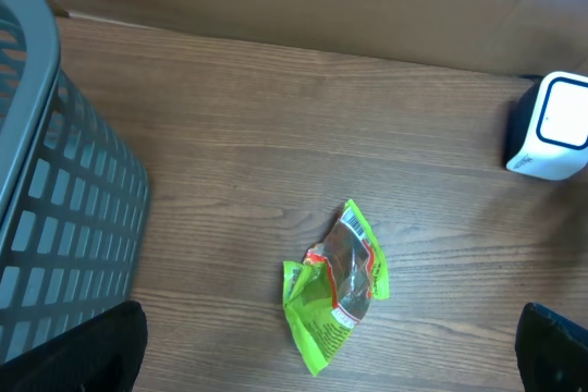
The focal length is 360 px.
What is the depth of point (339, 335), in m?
0.406
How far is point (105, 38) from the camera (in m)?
0.534
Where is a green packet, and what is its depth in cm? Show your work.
Location: (337, 281)
Edge pixels: (291, 327), (378, 243)
Span in the image = sqrt((378 - 291)^2 + (327 - 243)^2) = 121 px
Actual span ≈ 14.5 cm
Depth = focal length * actual span / span in the image = 360 * 14.5 / 121 = 43.1 cm
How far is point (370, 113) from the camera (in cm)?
52.5
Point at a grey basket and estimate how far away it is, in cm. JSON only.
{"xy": [62, 181], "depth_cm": 27.4}
